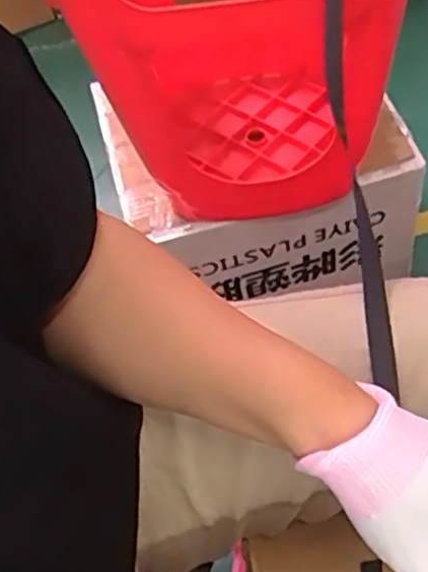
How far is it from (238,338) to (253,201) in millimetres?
530

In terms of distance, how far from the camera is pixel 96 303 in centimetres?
37.6

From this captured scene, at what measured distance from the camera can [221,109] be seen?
1034 mm

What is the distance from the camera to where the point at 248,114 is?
102.6 cm

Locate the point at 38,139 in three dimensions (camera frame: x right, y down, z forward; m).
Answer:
(-0.080, -0.067, 0.337)

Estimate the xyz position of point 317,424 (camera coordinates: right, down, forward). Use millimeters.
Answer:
(49, 65, 332)

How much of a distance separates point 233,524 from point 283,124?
26.60 inches

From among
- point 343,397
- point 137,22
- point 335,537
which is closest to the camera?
point 343,397

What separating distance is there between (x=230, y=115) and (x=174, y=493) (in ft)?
2.226

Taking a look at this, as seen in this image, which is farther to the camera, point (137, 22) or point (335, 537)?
point (137, 22)

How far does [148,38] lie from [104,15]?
0.139 ft

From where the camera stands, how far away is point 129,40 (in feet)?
2.085

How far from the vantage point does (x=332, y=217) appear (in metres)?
0.993

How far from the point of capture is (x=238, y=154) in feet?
3.248

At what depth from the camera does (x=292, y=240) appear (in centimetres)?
101.3

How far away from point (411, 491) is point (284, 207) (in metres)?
0.632

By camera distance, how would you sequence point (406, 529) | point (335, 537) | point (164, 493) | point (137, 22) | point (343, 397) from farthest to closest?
1. point (137, 22)
2. point (335, 537)
3. point (164, 493)
4. point (343, 397)
5. point (406, 529)

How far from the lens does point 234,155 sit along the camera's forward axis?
0.992 metres

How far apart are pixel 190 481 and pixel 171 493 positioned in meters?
0.015

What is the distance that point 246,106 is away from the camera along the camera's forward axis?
1.040m

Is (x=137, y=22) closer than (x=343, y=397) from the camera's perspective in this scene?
No

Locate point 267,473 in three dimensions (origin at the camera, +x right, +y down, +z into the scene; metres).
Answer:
(0.036, 0.122, 0.467)
